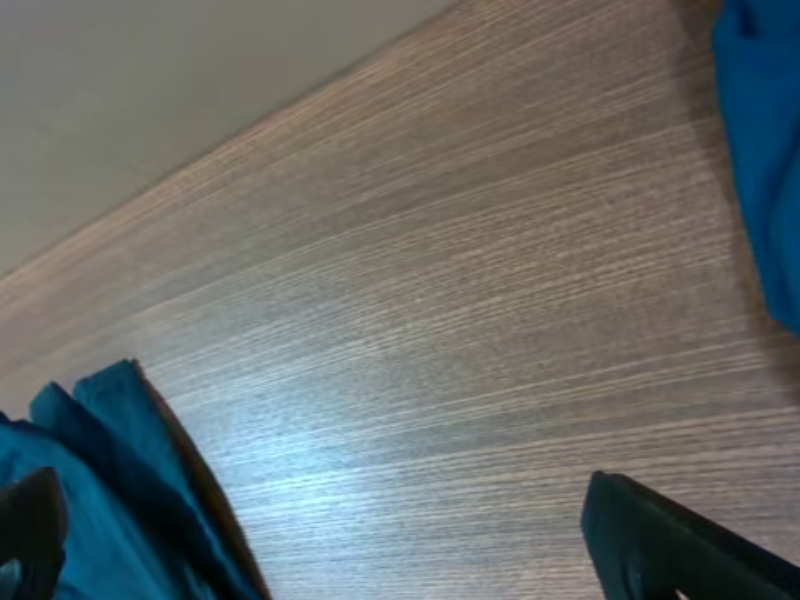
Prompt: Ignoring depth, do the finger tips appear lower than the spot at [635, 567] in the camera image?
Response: no

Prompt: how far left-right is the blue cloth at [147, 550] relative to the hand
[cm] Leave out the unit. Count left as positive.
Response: 11.0

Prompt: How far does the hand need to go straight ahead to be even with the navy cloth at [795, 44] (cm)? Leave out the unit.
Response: 14.8

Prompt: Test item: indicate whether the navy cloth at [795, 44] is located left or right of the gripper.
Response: right

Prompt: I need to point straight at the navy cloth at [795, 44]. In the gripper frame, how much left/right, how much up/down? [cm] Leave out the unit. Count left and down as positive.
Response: [-16.9, -7.4]

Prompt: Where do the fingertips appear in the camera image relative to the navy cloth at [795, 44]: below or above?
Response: below

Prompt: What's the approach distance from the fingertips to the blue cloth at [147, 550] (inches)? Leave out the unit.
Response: 5.9

